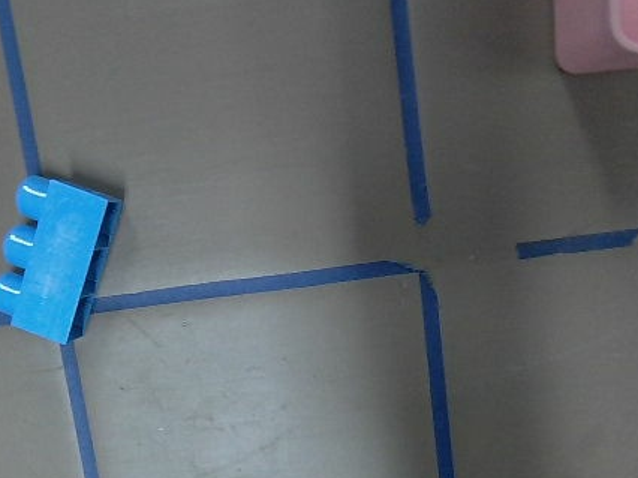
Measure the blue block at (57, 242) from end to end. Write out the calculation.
Physical span ≈ 9.3 cm
Opposite edges: (31, 331), (74, 186)
Apparent span = √((74 − 31)² + (331 − 186)²) = 151 px
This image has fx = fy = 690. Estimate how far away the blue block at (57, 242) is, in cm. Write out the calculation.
Distance from the camera = focal length × physical span / apparent span = 690 × 9.3 / 151 = 42.5 cm
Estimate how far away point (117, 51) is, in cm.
42.8
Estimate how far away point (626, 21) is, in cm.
40.1
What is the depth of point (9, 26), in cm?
43.1
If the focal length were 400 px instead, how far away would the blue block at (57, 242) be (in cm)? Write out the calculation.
Distance from the camera = focal length × physical span / apparent span = 400 × 9.3 / 151 = 24.6 cm
